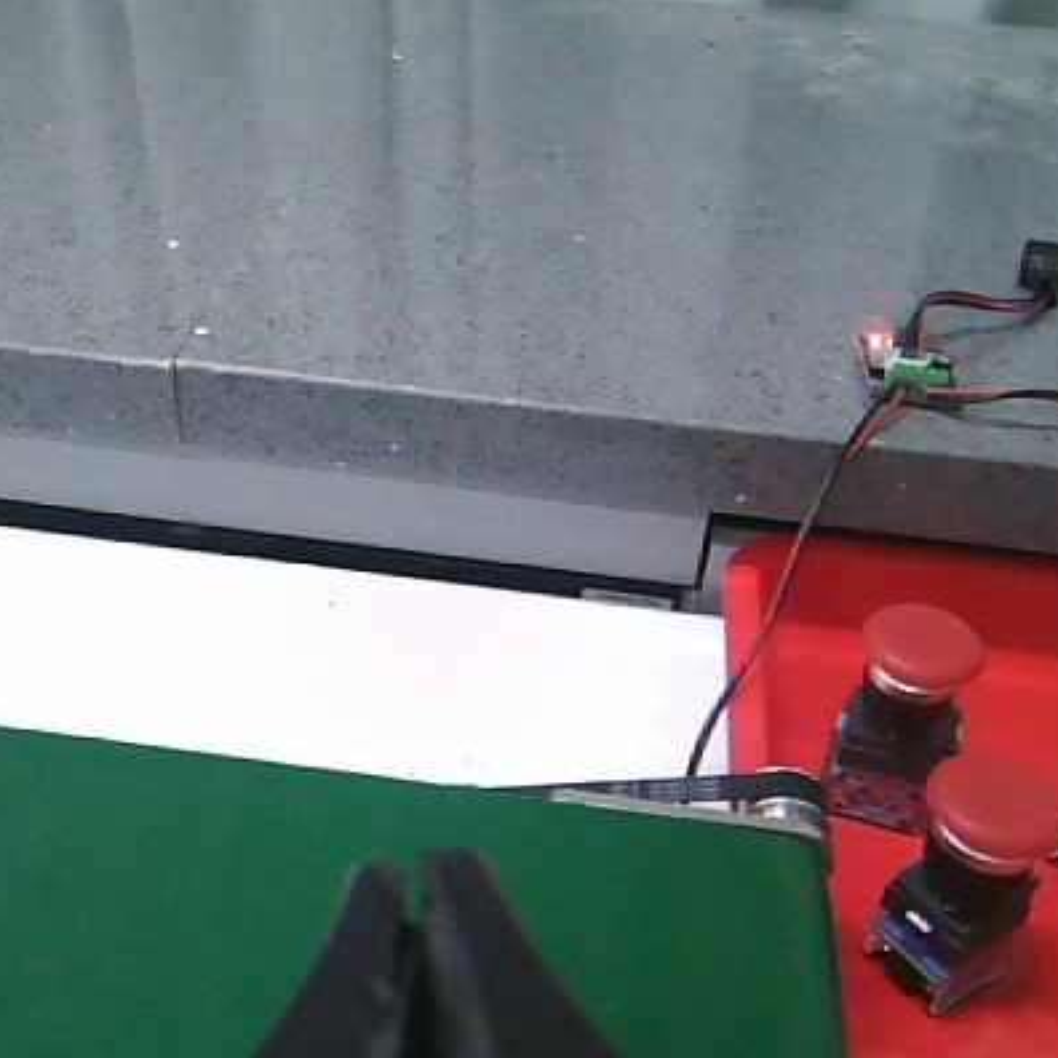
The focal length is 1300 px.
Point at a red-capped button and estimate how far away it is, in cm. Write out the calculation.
Position in the image: (923, 647)
Edge pixels: (866, 650), (981, 650)
Size in pixels = 981 - 866 = 115 px
Real size ≈ 3.5 cm
Distance from the camera = focal length × real size / size in pixels = 1300 × 3.5 / 115 = 39.6 cm
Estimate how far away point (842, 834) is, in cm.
45.7
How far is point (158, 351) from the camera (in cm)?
52.4
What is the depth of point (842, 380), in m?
0.519
